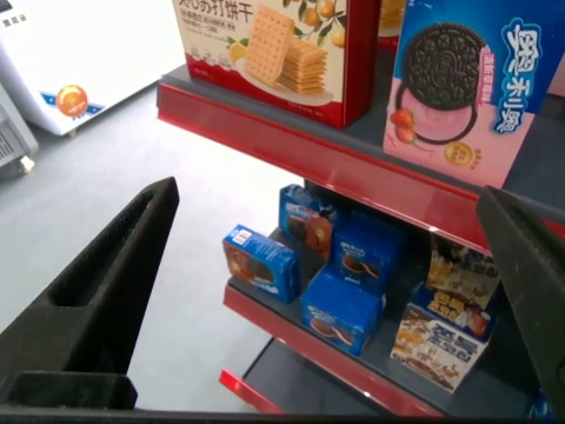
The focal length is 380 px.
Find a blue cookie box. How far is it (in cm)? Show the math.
Position in the image: (266, 251)
Opposite edges: (224, 241), (298, 281)
Apparent size = √((298 - 224)² + (281 - 241)²) = 84 px
Real size ≈ 14.1 cm
Depth = focal length · real size / apparent size = 380 · 14.1 / 84 = 63.8 cm
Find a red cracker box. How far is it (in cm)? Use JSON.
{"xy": [285, 51], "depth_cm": 31.3}
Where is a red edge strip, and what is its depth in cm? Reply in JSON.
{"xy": [347, 370], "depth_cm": 61.4}
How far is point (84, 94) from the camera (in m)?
1.80
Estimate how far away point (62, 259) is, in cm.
133.0
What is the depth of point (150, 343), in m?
1.16
